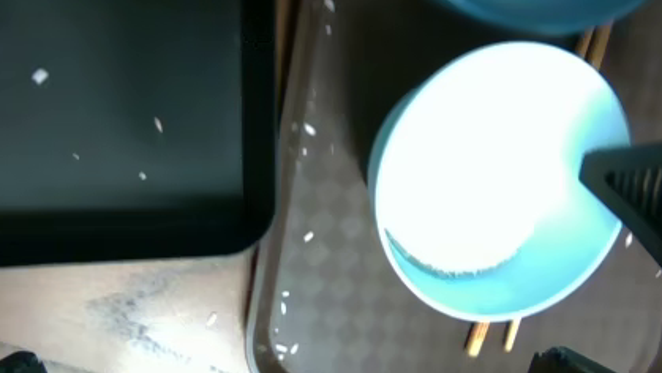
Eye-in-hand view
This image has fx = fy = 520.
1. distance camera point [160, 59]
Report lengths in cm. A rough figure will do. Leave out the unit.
25
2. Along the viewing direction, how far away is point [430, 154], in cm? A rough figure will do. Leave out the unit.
25
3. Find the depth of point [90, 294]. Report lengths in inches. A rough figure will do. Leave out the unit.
10
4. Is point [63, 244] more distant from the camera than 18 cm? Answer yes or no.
Yes
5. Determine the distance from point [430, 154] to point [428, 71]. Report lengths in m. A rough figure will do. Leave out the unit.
0.06
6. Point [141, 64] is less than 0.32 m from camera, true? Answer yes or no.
Yes
